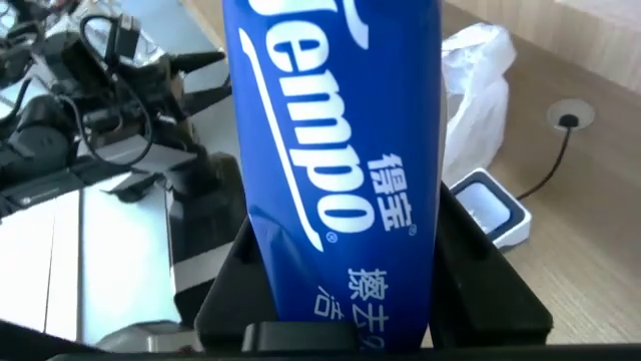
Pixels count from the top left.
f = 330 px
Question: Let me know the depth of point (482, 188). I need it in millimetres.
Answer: About 405 millimetres.

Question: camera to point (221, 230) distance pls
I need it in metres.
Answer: About 0.533 metres.

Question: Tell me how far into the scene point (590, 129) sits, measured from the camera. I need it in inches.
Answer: About 17.8 inches.

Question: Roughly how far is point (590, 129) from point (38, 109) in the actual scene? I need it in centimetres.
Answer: About 70.6 centimetres.

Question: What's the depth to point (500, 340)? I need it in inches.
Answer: About 2.7 inches.

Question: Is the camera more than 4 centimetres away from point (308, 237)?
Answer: Yes.

